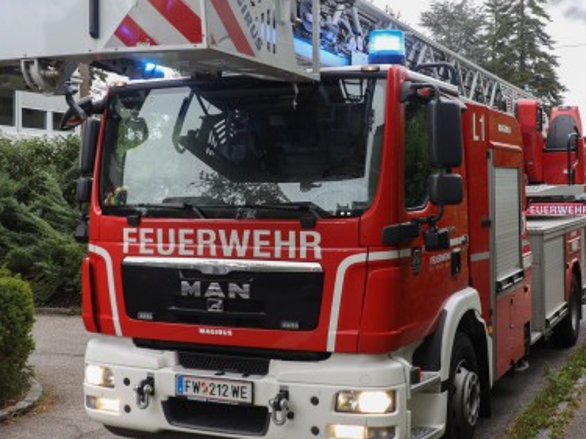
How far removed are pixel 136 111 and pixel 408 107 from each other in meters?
1.73

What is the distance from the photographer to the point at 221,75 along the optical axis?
4947 mm

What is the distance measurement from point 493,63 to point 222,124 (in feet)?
130

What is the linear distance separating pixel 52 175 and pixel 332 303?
9999mm

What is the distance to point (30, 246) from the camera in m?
12.5

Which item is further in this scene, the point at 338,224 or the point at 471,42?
the point at 471,42

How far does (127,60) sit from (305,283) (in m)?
1.61

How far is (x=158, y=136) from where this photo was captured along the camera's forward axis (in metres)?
5.10

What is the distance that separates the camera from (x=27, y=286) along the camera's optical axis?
278 inches

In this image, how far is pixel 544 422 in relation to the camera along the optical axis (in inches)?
242

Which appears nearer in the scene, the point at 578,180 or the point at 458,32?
the point at 578,180

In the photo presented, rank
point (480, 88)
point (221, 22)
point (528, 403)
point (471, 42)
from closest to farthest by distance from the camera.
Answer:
point (221, 22), point (528, 403), point (480, 88), point (471, 42)

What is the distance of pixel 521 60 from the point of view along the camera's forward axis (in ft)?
138

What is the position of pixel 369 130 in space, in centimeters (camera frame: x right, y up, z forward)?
(44, 51, 461)

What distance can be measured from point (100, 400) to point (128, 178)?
136 cm

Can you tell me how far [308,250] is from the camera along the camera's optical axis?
14.8 feet

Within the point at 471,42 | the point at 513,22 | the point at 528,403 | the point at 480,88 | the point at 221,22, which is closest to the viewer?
the point at 221,22

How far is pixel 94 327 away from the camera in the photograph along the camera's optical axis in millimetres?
5249

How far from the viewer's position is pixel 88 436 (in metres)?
6.30

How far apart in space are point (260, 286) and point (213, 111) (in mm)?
1124

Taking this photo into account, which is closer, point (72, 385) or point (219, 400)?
point (219, 400)

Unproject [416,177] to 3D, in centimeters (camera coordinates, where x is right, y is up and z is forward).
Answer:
(72, 25, 473)

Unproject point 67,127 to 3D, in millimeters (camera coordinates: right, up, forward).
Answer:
(-1440, 597, 5351)
